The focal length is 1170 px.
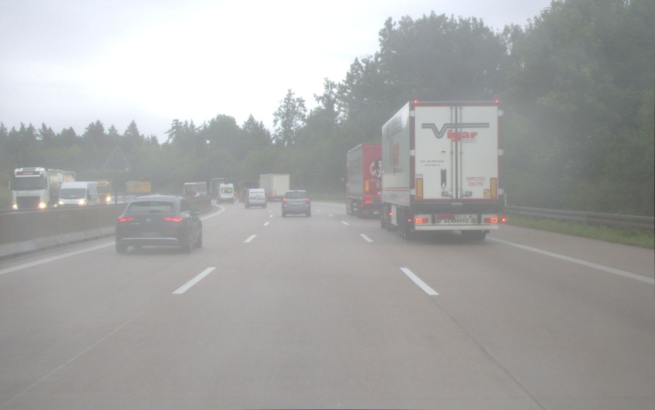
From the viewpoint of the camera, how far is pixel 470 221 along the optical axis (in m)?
31.6

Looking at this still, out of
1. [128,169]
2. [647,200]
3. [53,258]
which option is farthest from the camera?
[128,169]

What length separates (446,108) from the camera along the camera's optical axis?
31.5 metres

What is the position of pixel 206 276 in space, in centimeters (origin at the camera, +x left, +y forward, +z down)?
(207, 2037, 130)

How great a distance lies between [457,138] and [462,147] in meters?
0.27

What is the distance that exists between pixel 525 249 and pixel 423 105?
15.5 feet

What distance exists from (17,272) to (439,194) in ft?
43.2

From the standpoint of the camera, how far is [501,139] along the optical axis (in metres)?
31.5

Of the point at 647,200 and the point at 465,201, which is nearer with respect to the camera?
the point at 465,201

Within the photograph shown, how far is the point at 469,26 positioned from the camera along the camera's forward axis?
31318mm

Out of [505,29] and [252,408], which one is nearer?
[252,408]

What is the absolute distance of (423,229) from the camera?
31.6 metres

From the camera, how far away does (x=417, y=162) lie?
31622 millimetres

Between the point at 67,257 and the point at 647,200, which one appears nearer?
the point at 67,257

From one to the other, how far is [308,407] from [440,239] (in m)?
23.5

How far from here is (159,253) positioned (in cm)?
2631

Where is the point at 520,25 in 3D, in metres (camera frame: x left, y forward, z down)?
(-5.19, 31.14, -4.63)

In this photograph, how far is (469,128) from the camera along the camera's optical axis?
31.6 m

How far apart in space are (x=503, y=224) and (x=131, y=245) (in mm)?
10682

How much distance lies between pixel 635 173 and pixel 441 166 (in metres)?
17.6

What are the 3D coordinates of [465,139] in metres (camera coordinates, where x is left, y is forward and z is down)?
(-3.77, 31.53, -1.65)

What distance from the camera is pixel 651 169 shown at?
45.1m

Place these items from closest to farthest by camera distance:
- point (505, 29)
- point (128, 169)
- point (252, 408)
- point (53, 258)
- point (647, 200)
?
point (252, 408)
point (53, 258)
point (505, 29)
point (647, 200)
point (128, 169)
